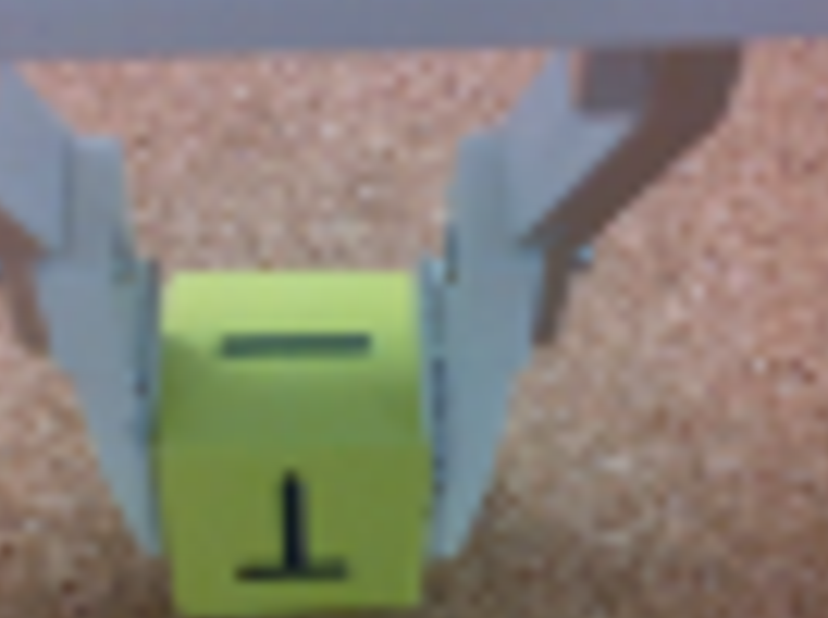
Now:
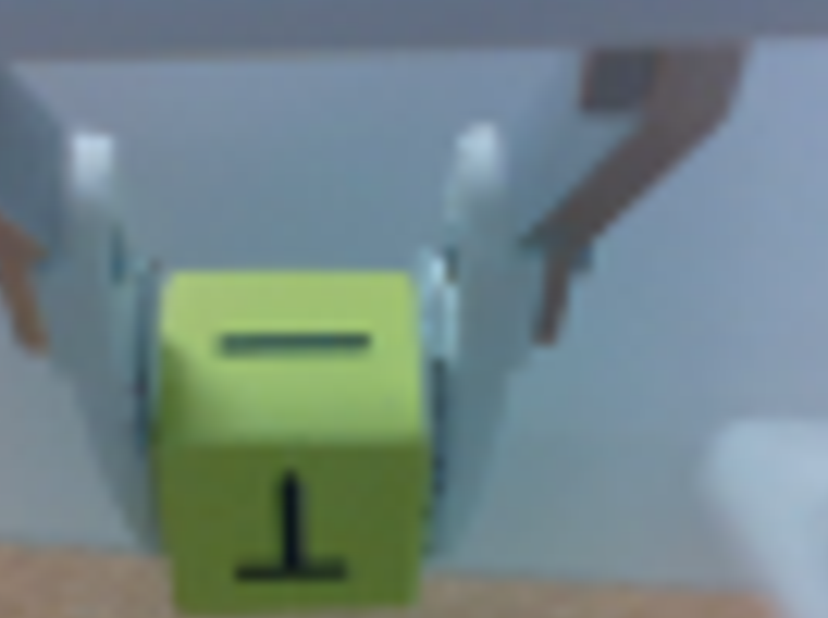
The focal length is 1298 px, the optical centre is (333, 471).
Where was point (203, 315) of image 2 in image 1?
moved
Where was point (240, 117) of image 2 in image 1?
out of view
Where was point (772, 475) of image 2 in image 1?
out of view
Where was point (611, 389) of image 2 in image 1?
out of view
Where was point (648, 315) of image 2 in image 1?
out of view
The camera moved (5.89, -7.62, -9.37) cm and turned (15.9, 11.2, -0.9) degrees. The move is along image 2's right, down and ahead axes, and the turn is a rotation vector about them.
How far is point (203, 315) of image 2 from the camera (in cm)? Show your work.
Same point in image 1: it moved, so can't triangulate
Estimated depth ≈ 17.7 cm
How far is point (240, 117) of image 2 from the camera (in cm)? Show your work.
Same point in image 1: out of view, so can't triangulate
Estimated depth ≈ 40.0 cm
